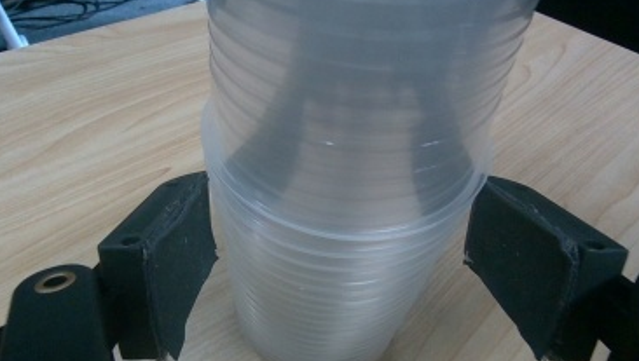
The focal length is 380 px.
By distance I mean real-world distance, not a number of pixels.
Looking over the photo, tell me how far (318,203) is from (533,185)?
7.68 inches

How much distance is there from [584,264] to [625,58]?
368mm

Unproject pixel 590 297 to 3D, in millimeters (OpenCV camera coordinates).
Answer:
(50, 22, 71)

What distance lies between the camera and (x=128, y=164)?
0.702 ft

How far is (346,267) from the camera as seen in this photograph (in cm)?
8.5

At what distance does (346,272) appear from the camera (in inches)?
3.42

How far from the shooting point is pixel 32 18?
148.6 centimetres

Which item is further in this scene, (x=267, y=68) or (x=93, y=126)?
(x=93, y=126)

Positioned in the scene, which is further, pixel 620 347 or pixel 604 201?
pixel 604 201

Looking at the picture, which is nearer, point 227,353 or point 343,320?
point 343,320

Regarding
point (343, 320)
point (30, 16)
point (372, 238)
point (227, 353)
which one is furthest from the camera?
point (30, 16)

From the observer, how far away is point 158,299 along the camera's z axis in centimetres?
6.9

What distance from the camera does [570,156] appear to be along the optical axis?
0.245m

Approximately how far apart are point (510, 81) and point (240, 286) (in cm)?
28.3

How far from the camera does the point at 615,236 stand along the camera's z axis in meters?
0.203

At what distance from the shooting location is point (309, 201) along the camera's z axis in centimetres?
7.6

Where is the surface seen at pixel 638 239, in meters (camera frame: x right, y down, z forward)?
(0.167, 0.031, 0.203)

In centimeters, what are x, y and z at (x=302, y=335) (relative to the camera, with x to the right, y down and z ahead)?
(-0.5, 4.8, 11.6)

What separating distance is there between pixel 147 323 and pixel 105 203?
0.151m

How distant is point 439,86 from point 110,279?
0.216ft

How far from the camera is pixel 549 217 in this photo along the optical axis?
0.264 feet

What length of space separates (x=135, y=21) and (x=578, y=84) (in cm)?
37.2

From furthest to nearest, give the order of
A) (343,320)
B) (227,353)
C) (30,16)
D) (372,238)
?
(30,16) → (227,353) → (343,320) → (372,238)
